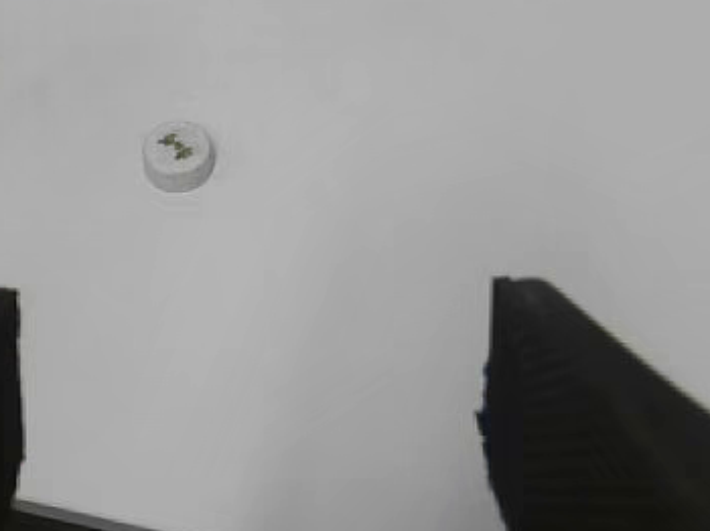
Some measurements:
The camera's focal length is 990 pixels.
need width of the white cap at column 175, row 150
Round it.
1 in
